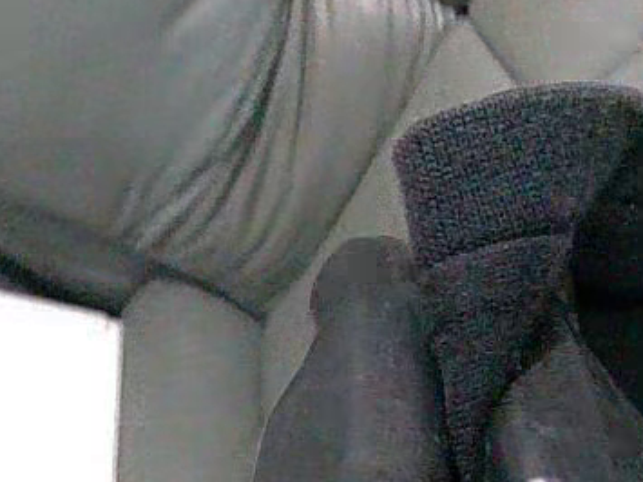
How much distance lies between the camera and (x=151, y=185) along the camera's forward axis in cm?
91.2

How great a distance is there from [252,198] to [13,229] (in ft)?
1.199

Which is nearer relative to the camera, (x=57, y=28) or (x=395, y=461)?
(x=395, y=461)

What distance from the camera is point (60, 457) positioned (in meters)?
0.860

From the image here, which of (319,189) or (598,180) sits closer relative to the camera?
(598,180)

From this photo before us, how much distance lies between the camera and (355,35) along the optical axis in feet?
2.731

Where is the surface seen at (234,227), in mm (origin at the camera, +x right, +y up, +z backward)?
(-105, 17, -917)

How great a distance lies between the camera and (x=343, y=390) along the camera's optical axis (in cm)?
6.1

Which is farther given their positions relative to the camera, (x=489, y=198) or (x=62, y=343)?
(x=62, y=343)

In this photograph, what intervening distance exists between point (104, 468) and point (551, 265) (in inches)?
35.06

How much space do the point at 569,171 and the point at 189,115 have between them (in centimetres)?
83.3

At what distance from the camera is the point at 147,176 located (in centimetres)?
90.6

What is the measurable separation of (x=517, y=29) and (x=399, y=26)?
167 millimetres

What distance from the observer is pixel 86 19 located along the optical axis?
32.34 inches

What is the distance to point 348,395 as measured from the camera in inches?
2.38

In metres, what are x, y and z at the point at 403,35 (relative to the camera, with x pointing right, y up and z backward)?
(0.094, 0.235, -0.826)

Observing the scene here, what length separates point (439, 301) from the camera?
0.063 meters

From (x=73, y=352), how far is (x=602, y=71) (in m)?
0.736

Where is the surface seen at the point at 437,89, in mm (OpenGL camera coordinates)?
(127, 165, -790)

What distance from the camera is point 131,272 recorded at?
1.040 metres
